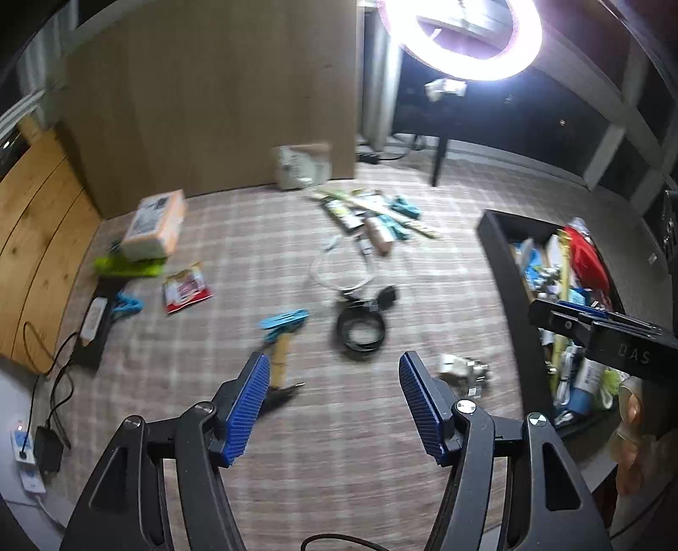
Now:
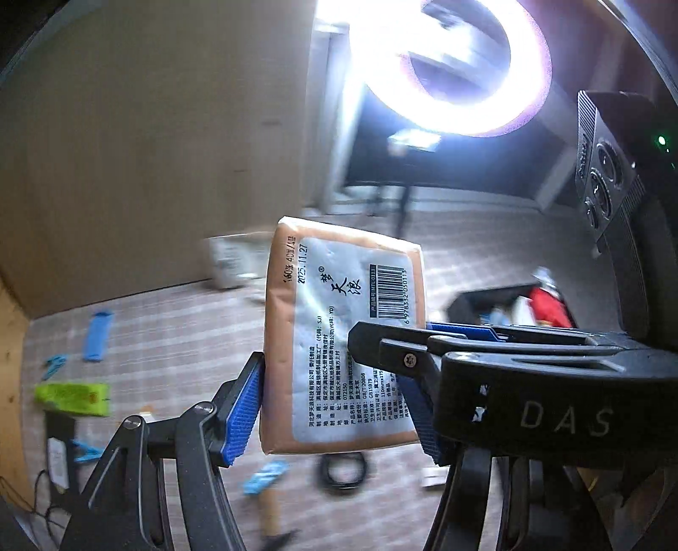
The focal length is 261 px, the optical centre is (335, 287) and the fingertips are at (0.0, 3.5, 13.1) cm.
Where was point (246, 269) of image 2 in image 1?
[306, 174]
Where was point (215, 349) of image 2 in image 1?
[270, 227]
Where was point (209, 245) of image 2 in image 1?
[276, 151]
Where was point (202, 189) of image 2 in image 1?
[276, 109]
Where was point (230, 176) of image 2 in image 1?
[298, 102]
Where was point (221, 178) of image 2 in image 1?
[291, 102]
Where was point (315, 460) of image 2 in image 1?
[335, 318]
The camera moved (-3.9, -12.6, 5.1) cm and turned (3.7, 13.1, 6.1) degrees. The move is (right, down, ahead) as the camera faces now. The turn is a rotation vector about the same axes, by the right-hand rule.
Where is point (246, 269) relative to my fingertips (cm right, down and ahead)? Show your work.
Same point in image 1: (306, 174)
Lens distortion: too large to triangulate
Depth by eye ≈ 35.0 cm
Right of the camera ≈ -12.3 cm
Down from the camera ≈ -2.5 cm
Offset = (right, down, depth) − fingertips = (-12.3, -2.5, 35.0) − (0.0, 3.5, 13.1) = (-12.3, -6.0, 21.9) cm
Between the fingers? no
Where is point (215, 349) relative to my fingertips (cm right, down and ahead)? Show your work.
Same point in image 1: (270, 227)
Lens distortion: too large to triangulate
Depth by eye ≈ 28.7 cm
Right of the camera ≈ -14.5 cm
Down from the camera ≈ 7.5 cm
Offset = (right, down, depth) − fingertips = (-14.5, 7.5, 28.7) − (0.0, 3.5, 13.1) = (-14.5, 4.0, 15.6) cm
Between the fingers? no
